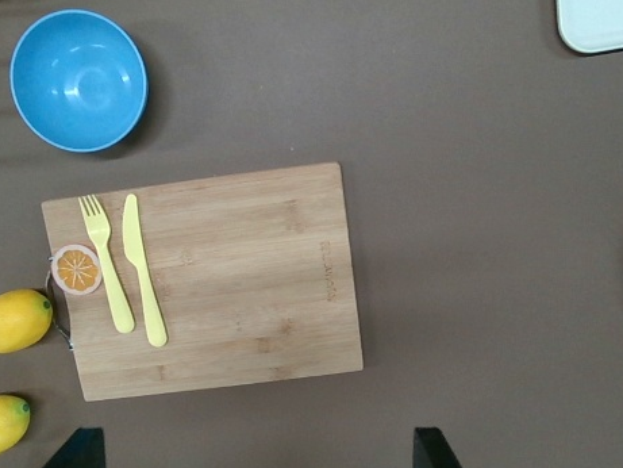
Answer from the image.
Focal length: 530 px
(1) Please tell me the depth of the spot at pixel 116,171 as seen from the camera. I need it in cm.
Solution: 57.0
(2) How far apart, point to point, are the spot at pixel 358,131 and the spot at pixel 314,424 in cm?
Solution: 34.3
(3) Would you say the spot at pixel 314,424 lies more than 90cm from where the camera is?
Solution: No.
